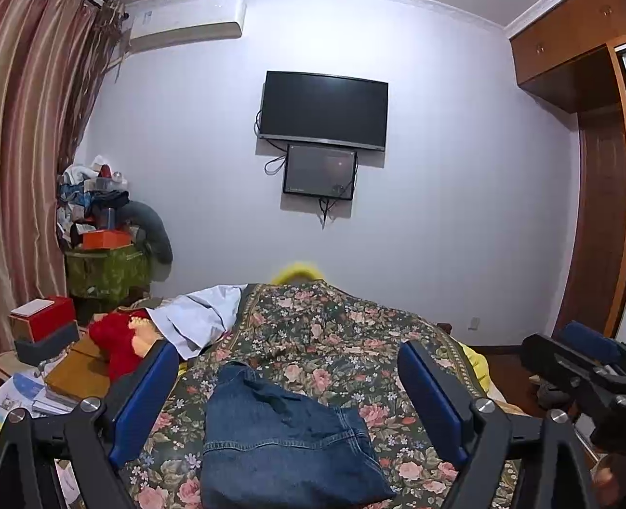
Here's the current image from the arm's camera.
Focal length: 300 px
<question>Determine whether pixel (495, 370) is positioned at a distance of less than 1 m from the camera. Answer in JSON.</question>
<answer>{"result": false}</answer>
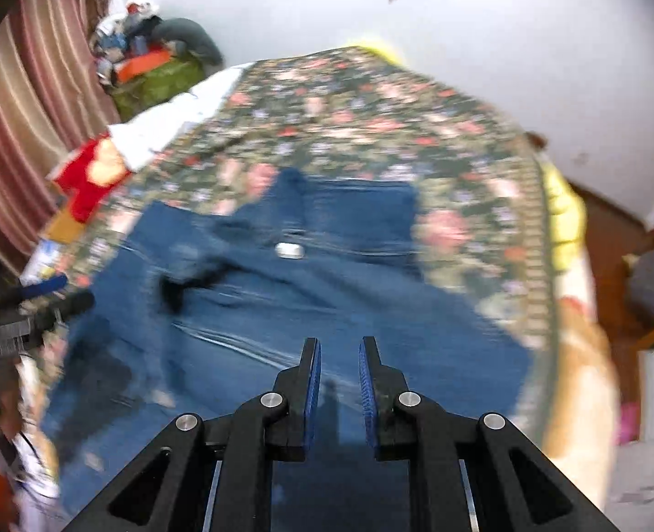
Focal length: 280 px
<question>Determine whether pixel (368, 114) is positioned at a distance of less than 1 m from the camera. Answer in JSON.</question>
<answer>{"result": true}</answer>
